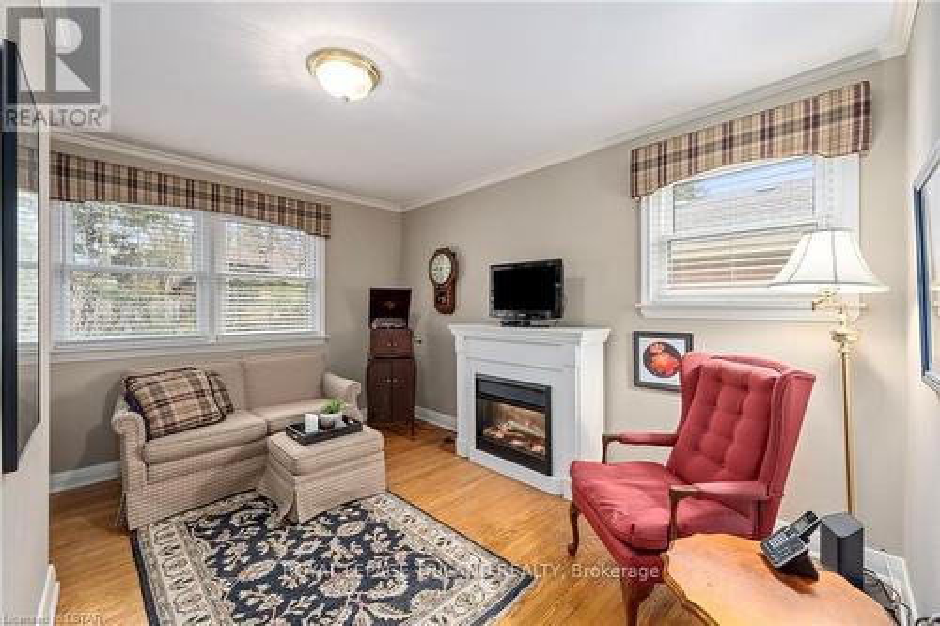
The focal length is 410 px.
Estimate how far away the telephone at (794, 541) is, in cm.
115.0
